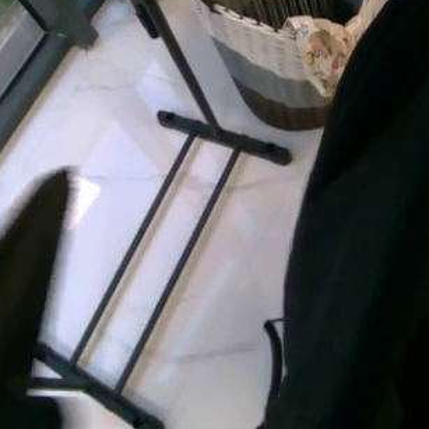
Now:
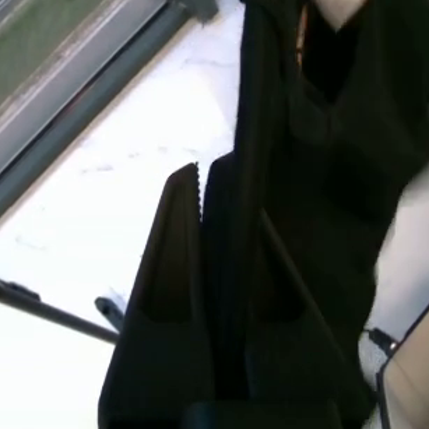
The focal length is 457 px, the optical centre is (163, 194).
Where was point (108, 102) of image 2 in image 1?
[7, 140]
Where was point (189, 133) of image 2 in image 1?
[94, 157]
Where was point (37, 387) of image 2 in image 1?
out of view
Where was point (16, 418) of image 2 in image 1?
out of view
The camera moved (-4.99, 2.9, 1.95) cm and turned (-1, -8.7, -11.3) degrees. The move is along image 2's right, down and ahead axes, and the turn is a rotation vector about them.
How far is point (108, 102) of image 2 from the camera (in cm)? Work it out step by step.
Same point in image 1: (7, 140)
Lens distortion: small
Corrected for the turn = (7, 140) rotated by (1, 8.7, 11.3) degrees = (94, 112)
Shift in x = 94 - 108 = -14 px
Pixels from centre = 94 - 163 = -69 px
Depth = (focal length * move right - pixels from centre * move ahead) / shift = (457 * (-4.99) - (-69) * 1.95) / (-14) = (-2280.43 - (-134.55)) / (-14) = -2145.88 / (-14) = 153.3 cm
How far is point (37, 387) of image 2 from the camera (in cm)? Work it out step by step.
Same point in image 1: out of view, so can't triangulate
Depth by eye ≈ 118.1 cm
